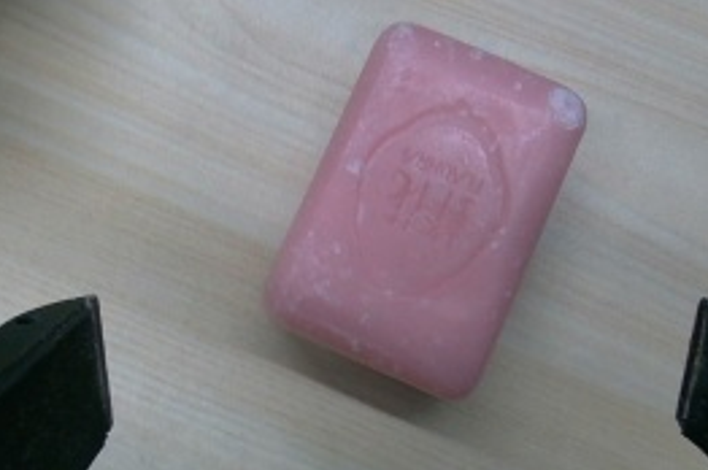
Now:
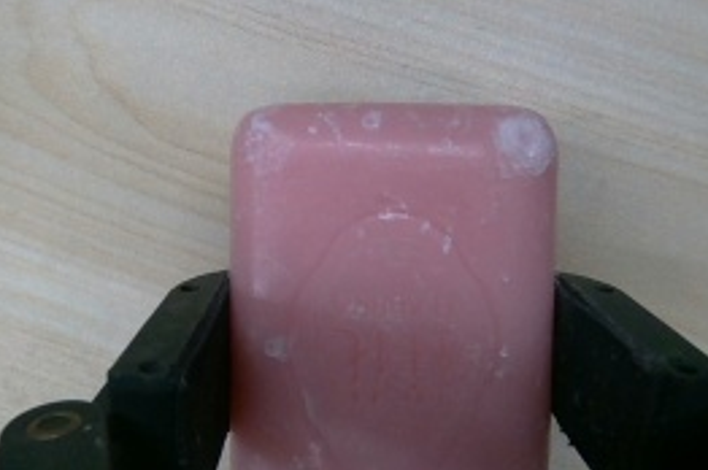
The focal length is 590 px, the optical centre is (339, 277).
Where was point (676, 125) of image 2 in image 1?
[679, 78]
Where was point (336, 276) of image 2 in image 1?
[419, 138]
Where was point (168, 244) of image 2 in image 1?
[267, 137]
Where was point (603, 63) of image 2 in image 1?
[623, 27]
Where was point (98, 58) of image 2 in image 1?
out of view
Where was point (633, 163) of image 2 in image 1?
[644, 104]
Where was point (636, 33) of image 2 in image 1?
[649, 7]
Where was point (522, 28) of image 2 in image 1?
out of view
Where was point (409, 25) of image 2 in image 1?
out of view
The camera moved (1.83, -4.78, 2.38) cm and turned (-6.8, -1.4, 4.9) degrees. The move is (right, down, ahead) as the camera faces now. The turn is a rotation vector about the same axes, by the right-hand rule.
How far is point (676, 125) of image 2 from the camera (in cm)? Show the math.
Match in image 1: (679, 78)
Lens distortion: small
With the camera's turn undone = (679, 78) rotated by (6.8, 1.4, -4.9) degrees = (694, -39)
Disparity in y = -39 - 125 = -164 px
Pixels from centre = -39 - 277 = -316 px
Depth = (focal length × move down - pixels from centre × move ahead) / disparity = (590 × (-4.78) - (-316) × 2.38) / (-164) = (-2820.2 - (-752.08)) / (-164) = -2068.12 / (-164) = 12.6 cm
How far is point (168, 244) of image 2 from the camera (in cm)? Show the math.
Match in image 1: (267, 137)
Lens distortion: small
With the camera's turn undone = (267, 137) rotated by (6.8, 1.4, -4.9) degrees = (264, 68)
Disparity in y = 68 - 244 = -176 px
Pixels from centre = 68 - 277 = -209 px
Depth = (focal length × move down - pixels from centre × move ahead) / disparity = (590 × (-4.78) - (-209) × 2.38) / (-176) = (-2820.2 - (-497.42)) / (-176) = -2322.78 / (-176) = 13.2 cm
